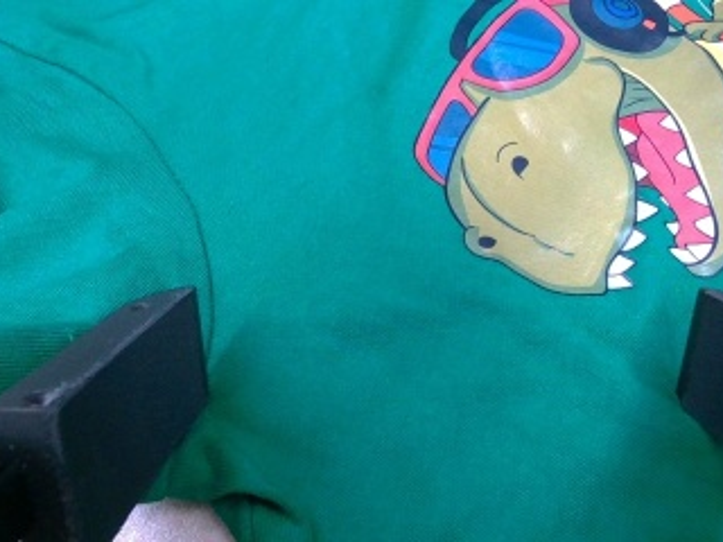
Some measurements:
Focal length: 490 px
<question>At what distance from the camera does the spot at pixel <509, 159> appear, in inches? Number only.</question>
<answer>4.6</answer>
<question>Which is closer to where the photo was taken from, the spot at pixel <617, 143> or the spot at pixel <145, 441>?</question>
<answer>spot at pixel <145, 441></answer>
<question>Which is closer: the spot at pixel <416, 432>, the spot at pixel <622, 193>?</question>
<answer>spot at pixel <416, 432></answer>
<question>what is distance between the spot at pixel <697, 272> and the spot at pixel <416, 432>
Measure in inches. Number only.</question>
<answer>2.7</answer>
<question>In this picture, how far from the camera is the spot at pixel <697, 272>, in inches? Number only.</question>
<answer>3.9</answer>
